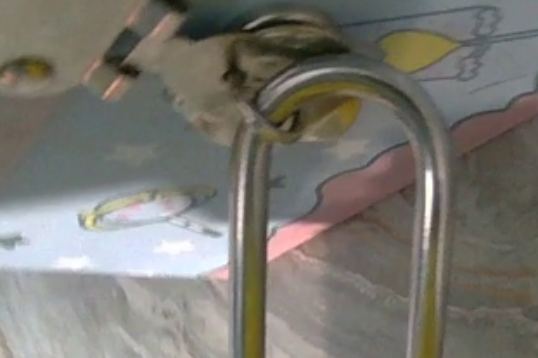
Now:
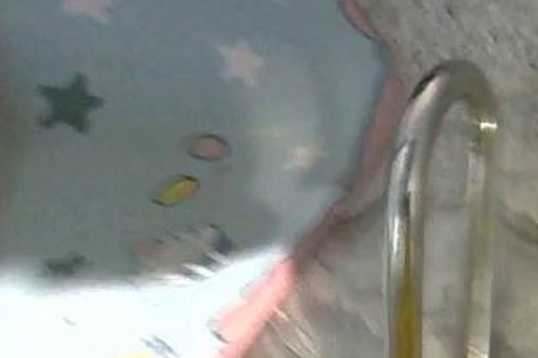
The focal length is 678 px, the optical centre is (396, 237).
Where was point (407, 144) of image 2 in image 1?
moved
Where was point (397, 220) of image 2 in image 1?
moved
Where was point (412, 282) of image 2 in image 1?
moved
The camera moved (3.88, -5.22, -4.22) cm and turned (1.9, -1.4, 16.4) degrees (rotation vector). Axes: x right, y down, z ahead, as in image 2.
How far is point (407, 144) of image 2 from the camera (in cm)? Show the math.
Same point in image 1: it moved, so can't triangulate
Depth: about 7.3 cm
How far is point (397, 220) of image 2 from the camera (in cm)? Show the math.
Same point in image 1: it moved, so can't triangulate
Depth: about 7.3 cm
